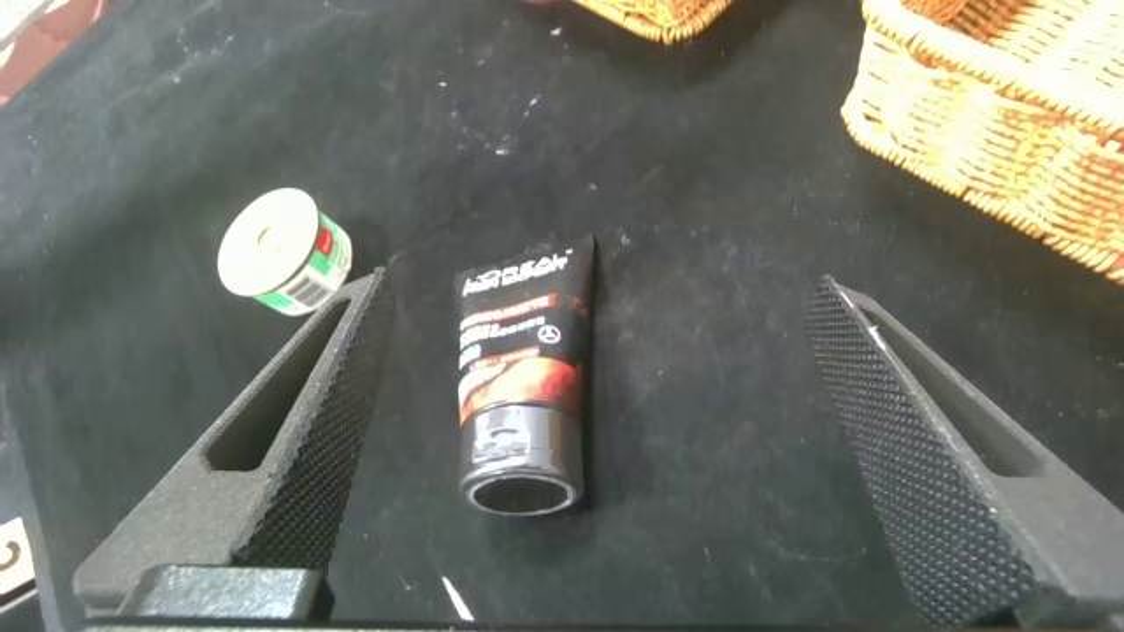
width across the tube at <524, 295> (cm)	5.1
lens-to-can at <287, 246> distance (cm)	30.8
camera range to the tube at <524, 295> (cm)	26.2
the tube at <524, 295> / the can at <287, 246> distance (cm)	14.2
